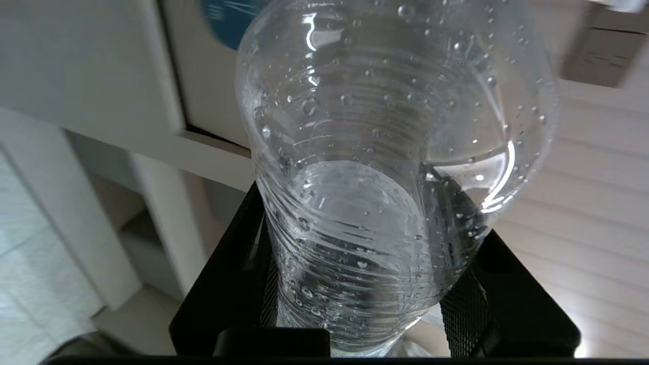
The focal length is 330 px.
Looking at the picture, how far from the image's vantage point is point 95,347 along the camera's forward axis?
37.75 inches

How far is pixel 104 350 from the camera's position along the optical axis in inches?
38.05

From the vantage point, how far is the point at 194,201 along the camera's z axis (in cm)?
58.4

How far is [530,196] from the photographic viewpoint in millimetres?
696
